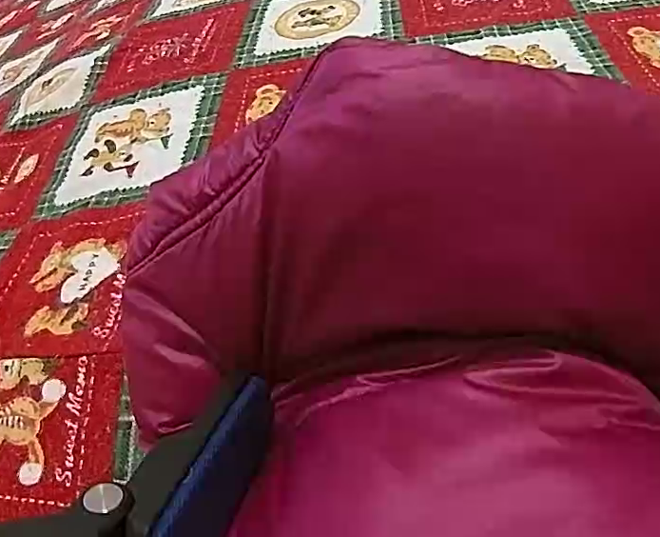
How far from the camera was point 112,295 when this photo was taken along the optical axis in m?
0.214

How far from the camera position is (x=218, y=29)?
352 mm

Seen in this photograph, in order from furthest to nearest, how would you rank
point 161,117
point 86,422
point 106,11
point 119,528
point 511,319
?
1. point 106,11
2. point 161,117
3. point 86,422
4. point 511,319
5. point 119,528

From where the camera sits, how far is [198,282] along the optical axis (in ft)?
0.368

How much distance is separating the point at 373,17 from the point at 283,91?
0.264ft

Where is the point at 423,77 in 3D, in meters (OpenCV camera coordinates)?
(0.016, -0.033, 0.097)

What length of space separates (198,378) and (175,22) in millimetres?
340

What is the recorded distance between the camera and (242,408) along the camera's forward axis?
0.100 metres

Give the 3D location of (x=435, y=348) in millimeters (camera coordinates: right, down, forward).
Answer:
(18, 14, 100)

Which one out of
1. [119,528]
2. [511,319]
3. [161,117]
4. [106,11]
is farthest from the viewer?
[106,11]

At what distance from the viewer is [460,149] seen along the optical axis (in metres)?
0.094

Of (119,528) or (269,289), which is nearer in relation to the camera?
(119,528)

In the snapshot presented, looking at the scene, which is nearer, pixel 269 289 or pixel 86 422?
pixel 269 289

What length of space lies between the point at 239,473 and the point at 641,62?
0.831 feet

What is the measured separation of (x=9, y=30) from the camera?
0.555m

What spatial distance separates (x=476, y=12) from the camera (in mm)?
301

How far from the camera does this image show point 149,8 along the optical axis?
0.423 m

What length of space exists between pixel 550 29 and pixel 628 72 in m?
0.059

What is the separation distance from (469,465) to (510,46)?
0.806 feet

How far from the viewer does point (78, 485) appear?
0.531ft

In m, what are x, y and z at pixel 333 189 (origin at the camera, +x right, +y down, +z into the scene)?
(0.000, -0.013, 0.099)

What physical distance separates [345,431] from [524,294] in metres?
0.038

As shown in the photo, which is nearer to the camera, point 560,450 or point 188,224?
point 560,450
